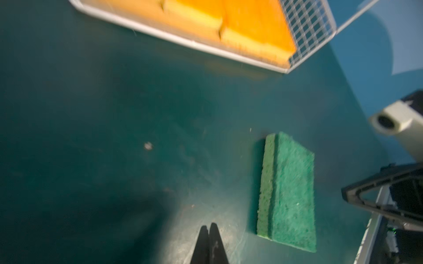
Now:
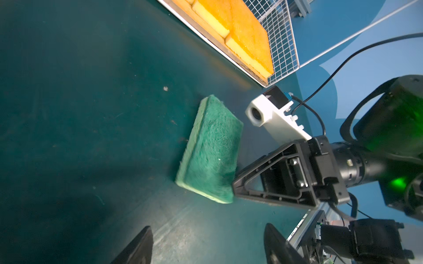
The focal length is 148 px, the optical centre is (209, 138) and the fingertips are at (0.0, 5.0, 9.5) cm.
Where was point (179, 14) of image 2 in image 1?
[147, 25]
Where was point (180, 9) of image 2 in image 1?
[147, 18]
